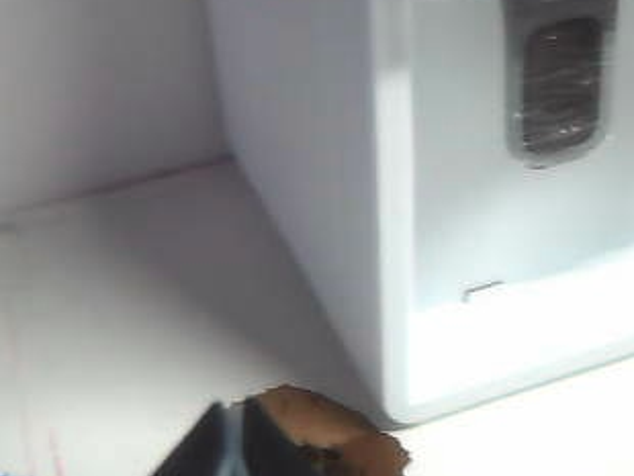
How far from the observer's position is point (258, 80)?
463 millimetres

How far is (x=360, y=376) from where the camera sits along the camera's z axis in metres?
0.451

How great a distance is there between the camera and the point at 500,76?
0.332m

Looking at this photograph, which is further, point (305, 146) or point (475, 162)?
point (305, 146)

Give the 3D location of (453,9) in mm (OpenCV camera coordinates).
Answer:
(46, -78, 317)

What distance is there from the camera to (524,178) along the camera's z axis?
16.47 inches

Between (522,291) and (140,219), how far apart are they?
0.231 m

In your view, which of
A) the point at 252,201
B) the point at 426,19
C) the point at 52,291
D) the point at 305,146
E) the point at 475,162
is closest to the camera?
the point at 426,19

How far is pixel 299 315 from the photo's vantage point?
0.486m

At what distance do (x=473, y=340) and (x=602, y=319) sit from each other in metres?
0.060

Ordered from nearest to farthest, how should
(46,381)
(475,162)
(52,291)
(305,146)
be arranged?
1. (475,162)
2. (305,146)
3. (46,381)
4. (52,291)

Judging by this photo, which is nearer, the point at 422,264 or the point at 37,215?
the point at 422,264

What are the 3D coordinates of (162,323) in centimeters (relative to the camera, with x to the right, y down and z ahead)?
(-8.2, 4.6, 49.0)

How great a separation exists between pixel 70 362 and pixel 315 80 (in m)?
0.208

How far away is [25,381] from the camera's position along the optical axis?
1.534 ft

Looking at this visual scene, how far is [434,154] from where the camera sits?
36.7 cm

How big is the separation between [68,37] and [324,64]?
21.8 centimetres

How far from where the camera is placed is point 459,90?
1.113 feet

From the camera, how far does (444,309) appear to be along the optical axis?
1.491ft

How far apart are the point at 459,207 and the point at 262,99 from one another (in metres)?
0.116

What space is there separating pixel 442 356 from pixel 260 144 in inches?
5.97

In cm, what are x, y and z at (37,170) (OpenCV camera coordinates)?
(-17.3, -4.2, 56.1)

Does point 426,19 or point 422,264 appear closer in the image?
point 426,19
